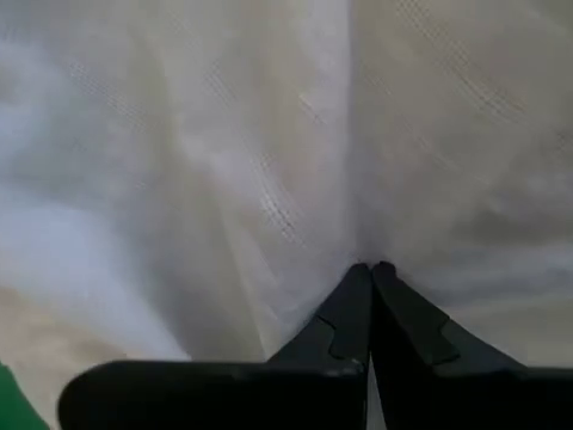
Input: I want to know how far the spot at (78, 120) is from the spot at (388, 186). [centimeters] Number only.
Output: 9.0
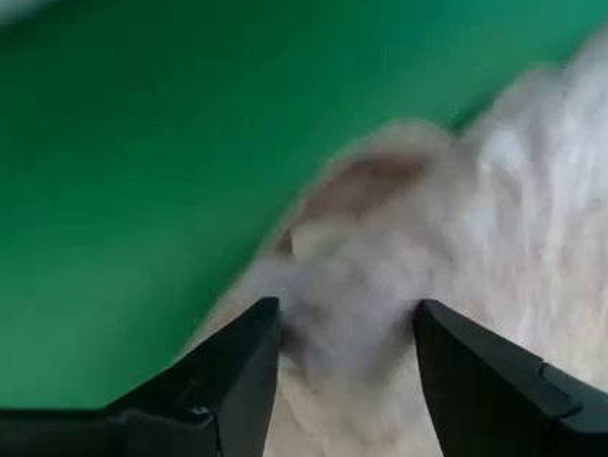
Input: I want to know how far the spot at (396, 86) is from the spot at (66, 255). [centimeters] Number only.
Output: 14.2
